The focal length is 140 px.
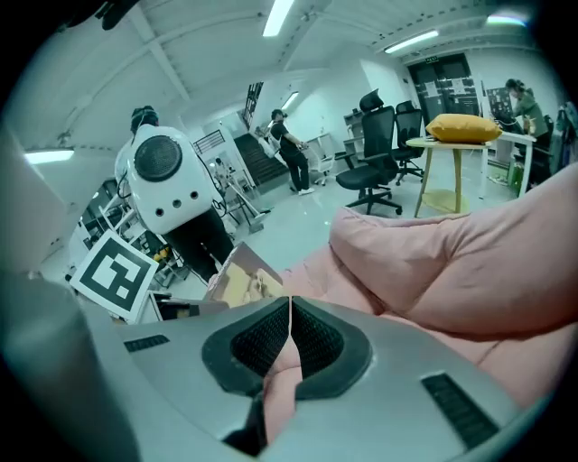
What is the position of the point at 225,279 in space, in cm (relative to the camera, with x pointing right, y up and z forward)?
(-11.1, -8.2, 21.6)

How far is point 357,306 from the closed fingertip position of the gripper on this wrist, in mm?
332

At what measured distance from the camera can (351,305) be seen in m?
0.340

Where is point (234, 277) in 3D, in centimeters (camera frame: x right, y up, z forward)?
(-10.1, -8.3, 23.2)

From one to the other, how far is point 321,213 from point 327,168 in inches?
51.44

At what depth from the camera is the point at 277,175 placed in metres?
4.541

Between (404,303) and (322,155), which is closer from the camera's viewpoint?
(404,303)

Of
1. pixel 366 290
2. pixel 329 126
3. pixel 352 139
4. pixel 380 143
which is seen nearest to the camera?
pixel 366 290

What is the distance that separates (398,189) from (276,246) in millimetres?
1787

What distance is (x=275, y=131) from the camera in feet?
6.242

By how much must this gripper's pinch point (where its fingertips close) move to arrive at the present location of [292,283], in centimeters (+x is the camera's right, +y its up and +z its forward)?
(1.6, -15.3, 41.2)

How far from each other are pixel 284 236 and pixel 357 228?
4.459ft

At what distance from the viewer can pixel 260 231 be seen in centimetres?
208.8

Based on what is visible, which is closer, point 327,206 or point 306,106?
point 327,206

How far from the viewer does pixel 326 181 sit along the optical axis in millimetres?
2856

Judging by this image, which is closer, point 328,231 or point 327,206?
point 328,231

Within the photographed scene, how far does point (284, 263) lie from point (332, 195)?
145.1 centimetres

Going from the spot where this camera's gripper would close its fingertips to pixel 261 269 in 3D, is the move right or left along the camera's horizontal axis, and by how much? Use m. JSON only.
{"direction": "left", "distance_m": 0.057}

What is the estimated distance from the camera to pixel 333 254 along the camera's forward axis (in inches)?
19.69

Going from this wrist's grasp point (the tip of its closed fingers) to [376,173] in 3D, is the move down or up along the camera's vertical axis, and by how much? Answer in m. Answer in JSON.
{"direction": "up", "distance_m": 0.550}

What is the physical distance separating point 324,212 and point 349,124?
271.5 cm

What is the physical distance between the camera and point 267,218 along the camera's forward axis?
93.79 inches

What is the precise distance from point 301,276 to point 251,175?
15.506 feet

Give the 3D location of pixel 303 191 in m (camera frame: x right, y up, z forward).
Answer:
(0.284, 0.807, 2.689)

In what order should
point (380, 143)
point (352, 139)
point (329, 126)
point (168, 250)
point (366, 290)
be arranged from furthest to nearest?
point (329, 126), point (352, 139), point (168, 250), point (380, 143), point (366, 290)

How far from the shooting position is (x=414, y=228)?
0.224 meters

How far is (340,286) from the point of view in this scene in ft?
1.343
